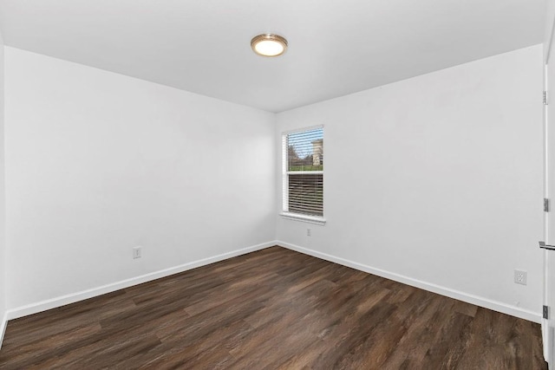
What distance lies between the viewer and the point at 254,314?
240cm

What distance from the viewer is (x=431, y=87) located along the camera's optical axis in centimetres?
281

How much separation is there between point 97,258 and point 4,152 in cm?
130

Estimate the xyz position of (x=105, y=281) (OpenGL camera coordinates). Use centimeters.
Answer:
(-194, -108, -281)

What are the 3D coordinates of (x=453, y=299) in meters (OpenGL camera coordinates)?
(1.87, -1.21, -2.65)

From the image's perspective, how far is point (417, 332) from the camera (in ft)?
6.88

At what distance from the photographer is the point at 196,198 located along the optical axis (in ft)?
11.8

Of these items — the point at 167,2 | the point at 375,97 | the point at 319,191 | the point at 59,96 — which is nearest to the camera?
the point at 167,2

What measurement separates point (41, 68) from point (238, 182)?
2.60 meters

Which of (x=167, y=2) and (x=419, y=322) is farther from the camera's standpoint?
(x=419, y=322)

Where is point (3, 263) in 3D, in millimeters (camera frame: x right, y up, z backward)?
(-2404, -693, -2195)

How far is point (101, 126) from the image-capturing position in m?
2.77

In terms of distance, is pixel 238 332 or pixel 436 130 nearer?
pixel 238 332

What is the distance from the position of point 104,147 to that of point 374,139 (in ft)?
10.7

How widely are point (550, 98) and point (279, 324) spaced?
2.59 m

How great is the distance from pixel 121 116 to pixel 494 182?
403cm

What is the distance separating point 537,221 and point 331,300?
201 centimetres

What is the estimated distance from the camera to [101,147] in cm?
277

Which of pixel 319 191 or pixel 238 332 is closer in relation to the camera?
pixel 238 332

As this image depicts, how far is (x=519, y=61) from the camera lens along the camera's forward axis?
2316 mm

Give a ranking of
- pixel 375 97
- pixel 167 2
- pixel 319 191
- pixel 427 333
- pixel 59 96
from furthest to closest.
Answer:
pixel 319 191 > pixel 375 97 > pixel 59 96 > pixel 427 333 > pixel 167 2

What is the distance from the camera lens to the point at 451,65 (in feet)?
8.63

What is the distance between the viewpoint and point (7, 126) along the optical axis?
2260mm
